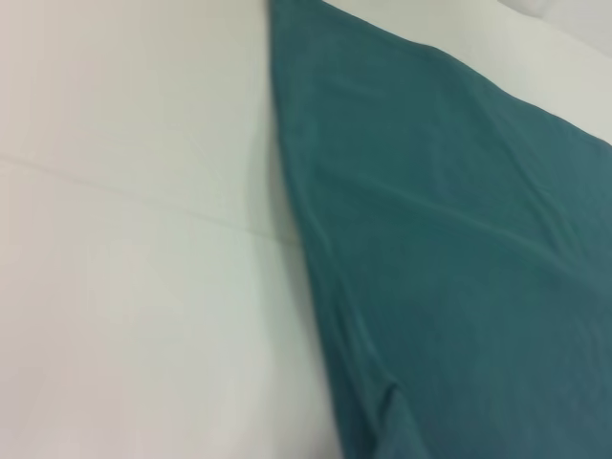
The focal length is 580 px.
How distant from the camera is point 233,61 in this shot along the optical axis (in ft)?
1.434

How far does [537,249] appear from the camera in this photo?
468 mm

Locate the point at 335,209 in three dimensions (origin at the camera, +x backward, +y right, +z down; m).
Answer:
(-0.381, 0.024, -0.015)

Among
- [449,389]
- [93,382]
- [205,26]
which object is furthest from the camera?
[205,26]

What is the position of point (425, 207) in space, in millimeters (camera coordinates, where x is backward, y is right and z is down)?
(-431, 93, -18)

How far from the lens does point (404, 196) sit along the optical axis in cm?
42.8

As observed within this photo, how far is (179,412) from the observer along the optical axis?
25.1 centimetres

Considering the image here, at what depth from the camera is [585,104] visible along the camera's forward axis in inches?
29.29

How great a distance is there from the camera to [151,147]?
342 mm

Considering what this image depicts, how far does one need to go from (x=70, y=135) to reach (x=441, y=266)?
0.246 m

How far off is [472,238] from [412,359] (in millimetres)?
139

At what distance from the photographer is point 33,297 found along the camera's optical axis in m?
0.254

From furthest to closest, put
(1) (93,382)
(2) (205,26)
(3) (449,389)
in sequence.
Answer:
(2) (205,26) > (3) (449,389) > (1) (93,382)

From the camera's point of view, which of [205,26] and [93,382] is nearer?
[93,382]

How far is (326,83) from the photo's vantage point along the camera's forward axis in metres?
0.473

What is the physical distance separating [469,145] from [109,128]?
0.323 metres

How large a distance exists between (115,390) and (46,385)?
27 mm

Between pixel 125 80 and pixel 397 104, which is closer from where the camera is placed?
pixel 125 80

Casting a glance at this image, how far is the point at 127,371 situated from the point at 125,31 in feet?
0.823

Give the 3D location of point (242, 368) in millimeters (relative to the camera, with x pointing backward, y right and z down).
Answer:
(-279, -27, 65)

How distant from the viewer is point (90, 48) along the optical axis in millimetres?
373

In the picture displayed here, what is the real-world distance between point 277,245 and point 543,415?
0.619ft
